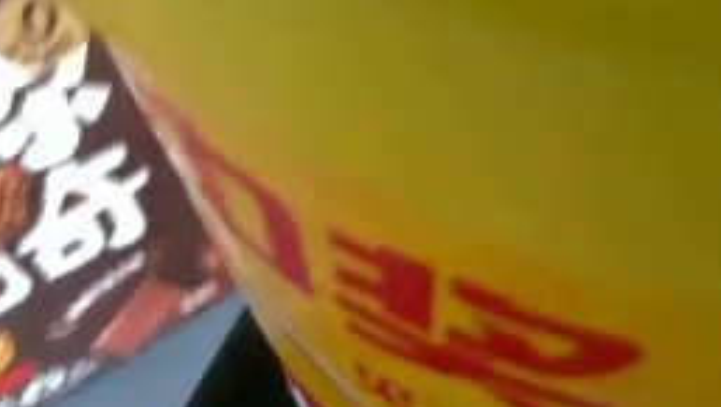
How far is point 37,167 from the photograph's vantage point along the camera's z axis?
209mm

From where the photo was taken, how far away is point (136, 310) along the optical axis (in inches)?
10.32

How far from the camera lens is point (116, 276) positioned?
24.8 centimetres

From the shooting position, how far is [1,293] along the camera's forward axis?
0.228m

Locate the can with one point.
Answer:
[663, 150]

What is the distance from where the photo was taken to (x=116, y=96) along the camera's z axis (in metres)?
0.210

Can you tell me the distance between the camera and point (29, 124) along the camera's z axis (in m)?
0.200
